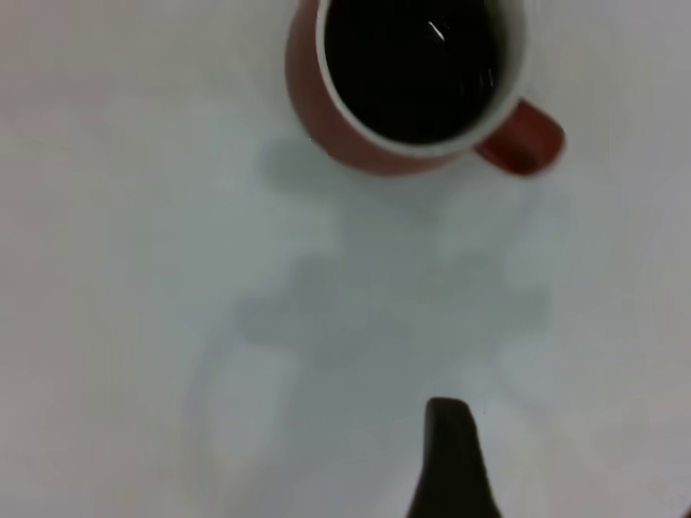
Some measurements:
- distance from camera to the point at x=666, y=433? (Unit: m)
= 0.378
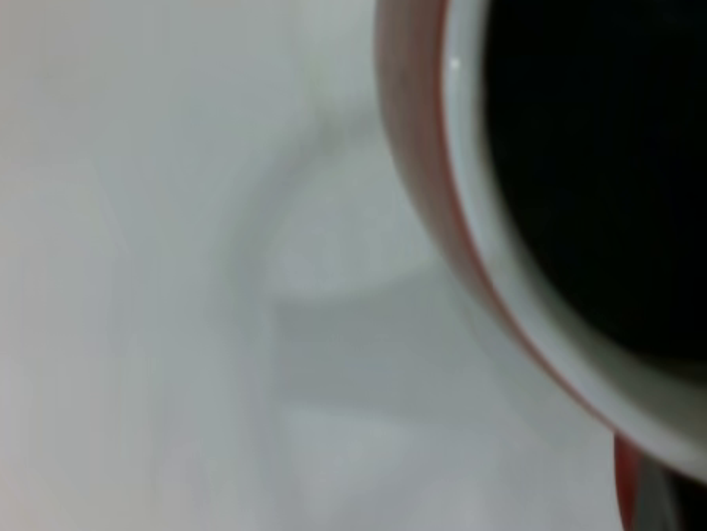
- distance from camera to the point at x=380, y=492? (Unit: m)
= 0.205
